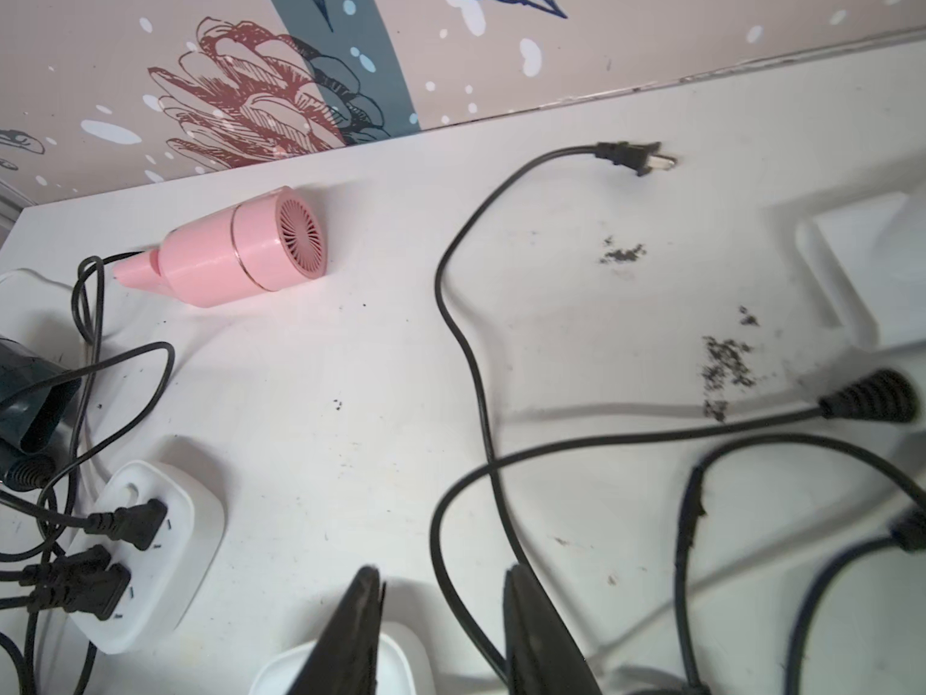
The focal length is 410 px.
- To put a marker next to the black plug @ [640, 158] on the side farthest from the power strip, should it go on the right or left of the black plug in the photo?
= right
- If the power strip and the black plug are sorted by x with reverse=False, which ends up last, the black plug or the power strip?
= the black plug
